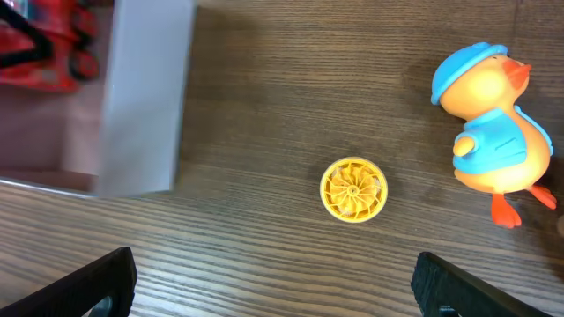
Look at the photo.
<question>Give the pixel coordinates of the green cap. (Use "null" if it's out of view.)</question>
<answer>null</answer>
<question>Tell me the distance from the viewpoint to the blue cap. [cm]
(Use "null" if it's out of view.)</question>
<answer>approximately 19.2 cm</answer>
